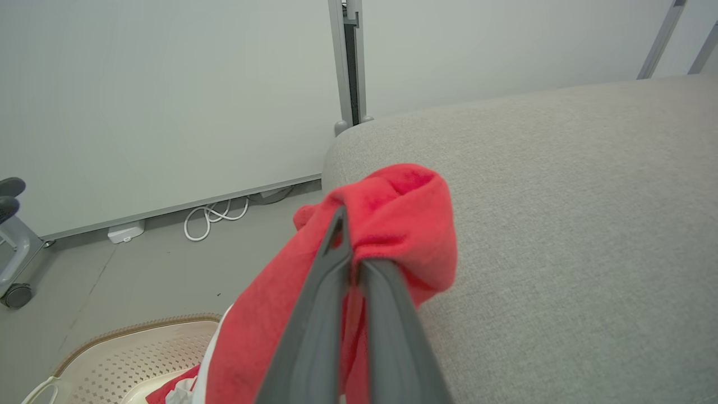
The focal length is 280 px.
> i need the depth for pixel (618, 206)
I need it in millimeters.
269
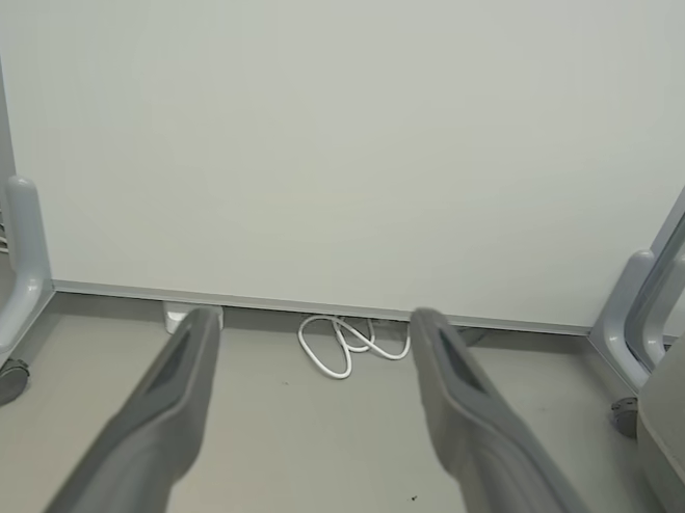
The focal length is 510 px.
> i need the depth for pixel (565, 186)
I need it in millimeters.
764
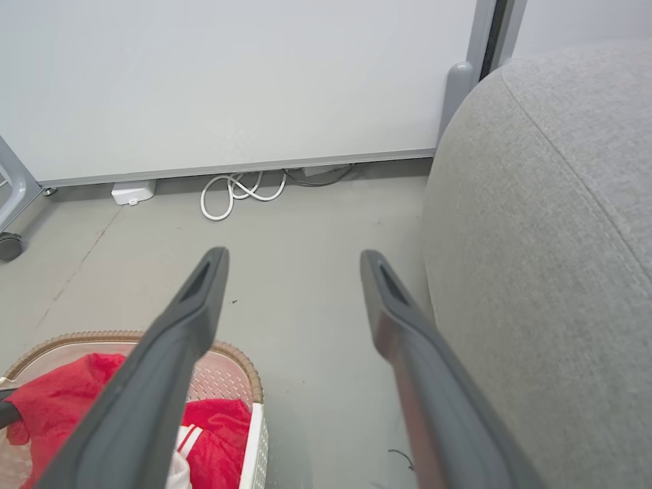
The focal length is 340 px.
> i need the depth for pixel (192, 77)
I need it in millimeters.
570
